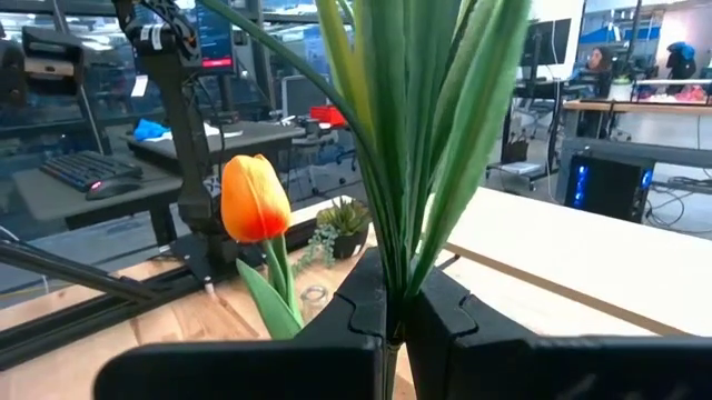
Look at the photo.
Tell me the distance from the camera to pixel (x=248, y=126). Answer in m. Answer: 1.41
Tell me the distance from the camera to pixel (x=663, y=327). Answer in m. Answer: 0.28
Tell me the distance from the camera to pixel (x=139, y=153). Answer in m. Answer: 1.22
Tell me the distance from the camera to pixel (x=265, y=223). Answer in m. Answer: 0.18
Tell me the distance from the camera to pixel (x=266, y=61). Answer in m. Answer: 3.79
Tell me the distance from the camera to pixel (x=342, y=302). Answer in m. Answer: 0.07
In this picture, how far from the camera is pixel (x=272, y=68) in m? Answer: 3.79
how far is pixel (x=266, y=61) from pixel (x=265, y=223) in real life
Answer in m. Answer: 4.02
